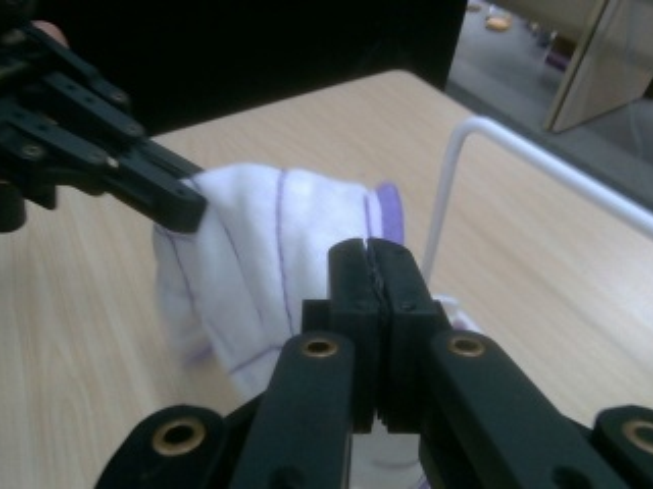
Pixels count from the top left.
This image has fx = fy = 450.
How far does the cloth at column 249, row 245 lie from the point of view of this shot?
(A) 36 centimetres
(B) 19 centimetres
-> B
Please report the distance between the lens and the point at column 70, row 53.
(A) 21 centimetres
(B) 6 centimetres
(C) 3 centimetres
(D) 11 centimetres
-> A
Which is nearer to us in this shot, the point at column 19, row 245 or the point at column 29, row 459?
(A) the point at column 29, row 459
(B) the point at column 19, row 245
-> A
